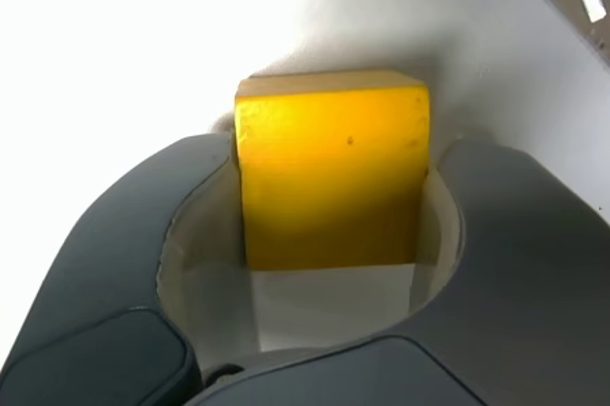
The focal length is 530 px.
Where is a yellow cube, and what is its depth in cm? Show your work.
Pixel: (333, 143)
Opposite edges: (242, 175), (428, 164)
Size in the image = √((428 − 242)² + (175 − 164)²) = 186 px
Physical size ≈ 3.8 cm
Depth = focal length × physical size ÷ size in the image = 530 × 3.8 ÷ 186 = 10.8 cm
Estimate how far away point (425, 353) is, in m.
0.062
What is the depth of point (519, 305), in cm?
6.7
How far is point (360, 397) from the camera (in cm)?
5.8
